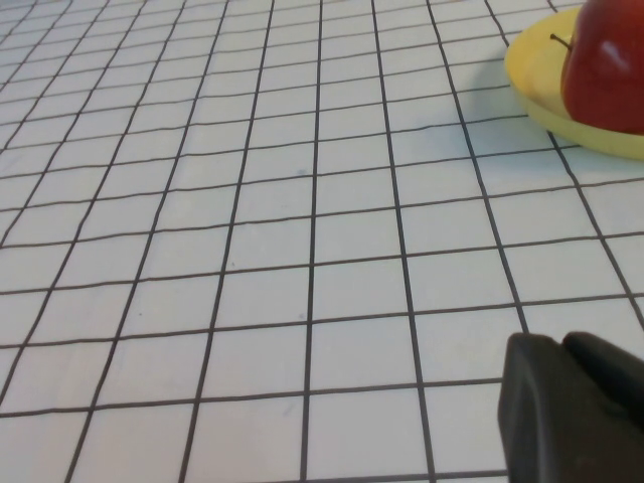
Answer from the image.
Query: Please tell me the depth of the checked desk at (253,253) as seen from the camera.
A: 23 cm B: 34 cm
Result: B
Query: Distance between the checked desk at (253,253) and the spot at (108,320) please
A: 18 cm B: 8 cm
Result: B
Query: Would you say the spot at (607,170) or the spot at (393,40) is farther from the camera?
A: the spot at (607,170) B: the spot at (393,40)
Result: B
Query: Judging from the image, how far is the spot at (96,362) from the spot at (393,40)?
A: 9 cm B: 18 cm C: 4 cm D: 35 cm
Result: D
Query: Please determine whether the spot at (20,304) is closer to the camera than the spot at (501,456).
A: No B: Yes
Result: A
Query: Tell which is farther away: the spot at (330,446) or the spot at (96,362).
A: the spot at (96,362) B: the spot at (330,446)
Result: A
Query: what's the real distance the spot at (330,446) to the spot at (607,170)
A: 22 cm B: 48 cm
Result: A
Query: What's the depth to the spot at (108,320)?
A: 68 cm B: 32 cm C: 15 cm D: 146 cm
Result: B
